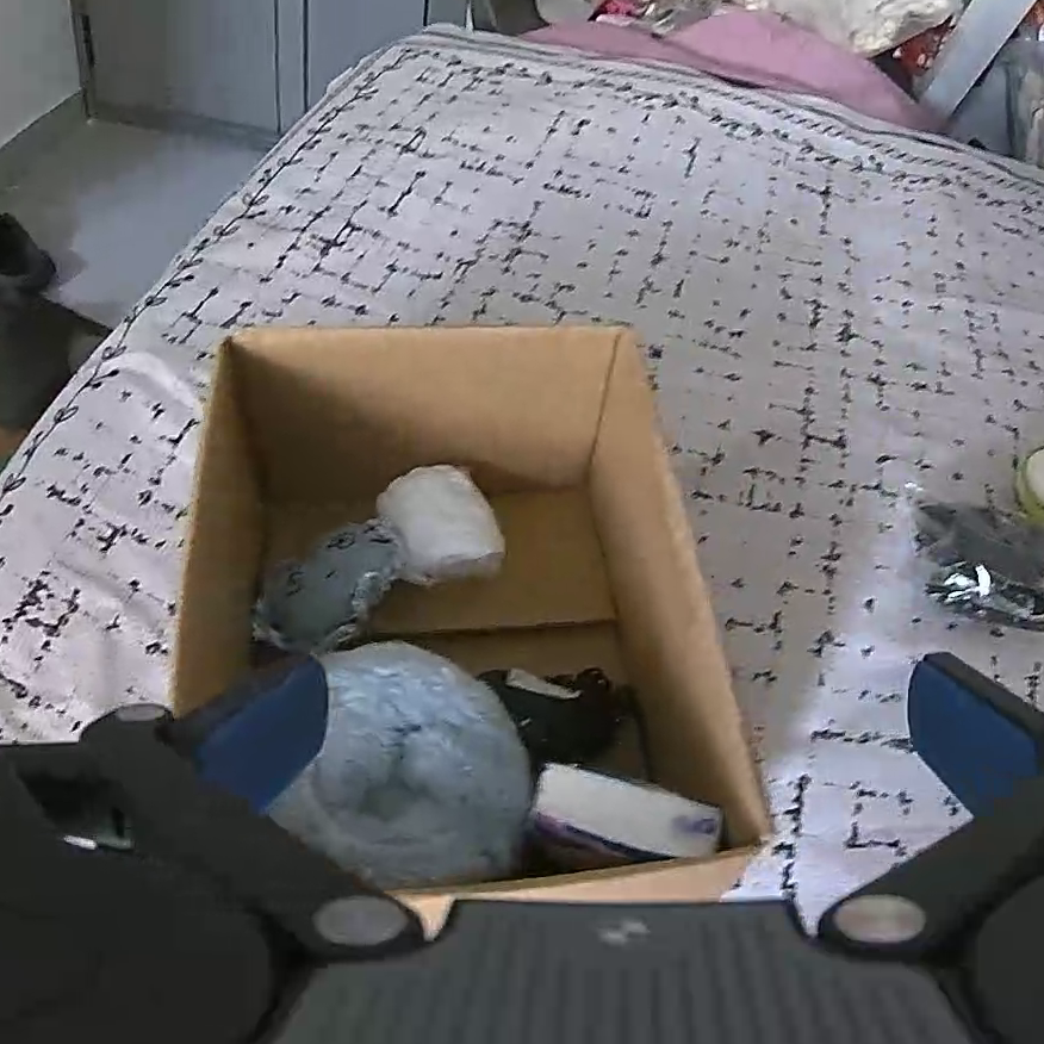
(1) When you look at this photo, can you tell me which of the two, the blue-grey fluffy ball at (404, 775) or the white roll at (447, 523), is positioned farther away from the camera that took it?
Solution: the white roll
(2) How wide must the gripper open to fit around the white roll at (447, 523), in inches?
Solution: ~1.6 in
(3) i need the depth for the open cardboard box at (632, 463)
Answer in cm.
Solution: ~32.3 cm
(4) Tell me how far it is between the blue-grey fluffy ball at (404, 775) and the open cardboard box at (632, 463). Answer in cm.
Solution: ~13.9 cm
